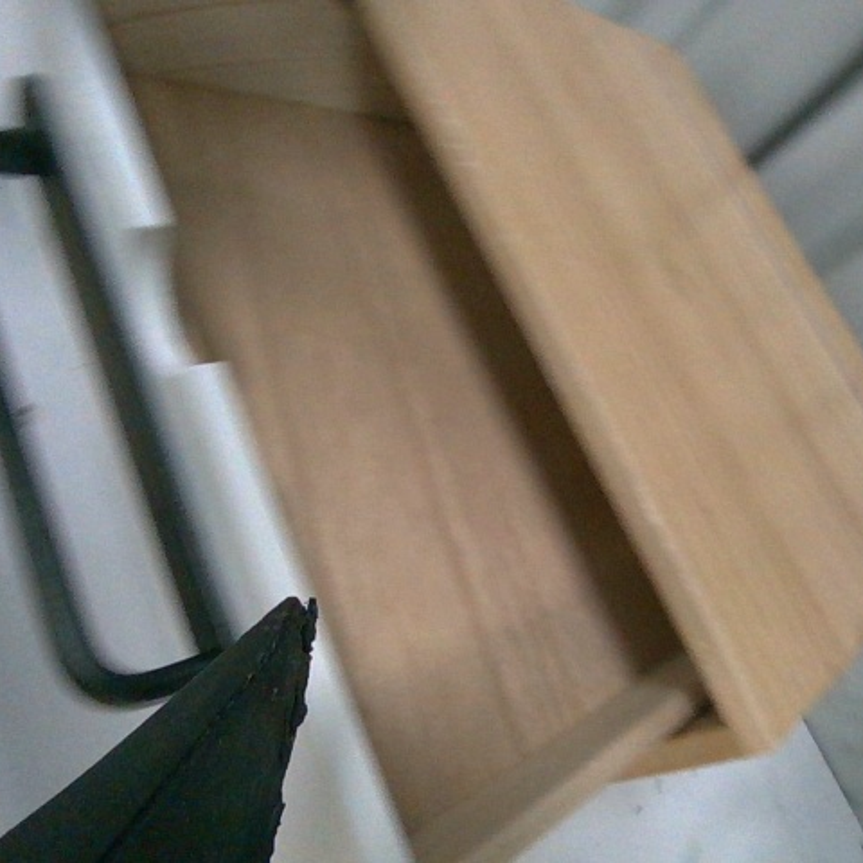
The left-right offset of the handle seen at (22, 151) with respect to the end effector is 14.0 cm left.
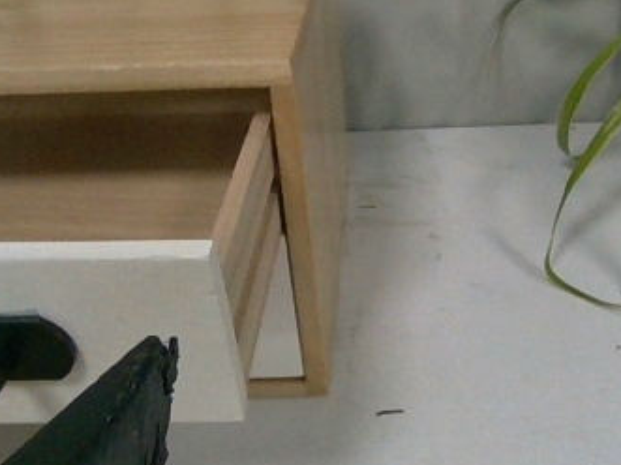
The left-right offset of the drawer seen at (119, 218) with respect to the end effector is 14.0 cm left.
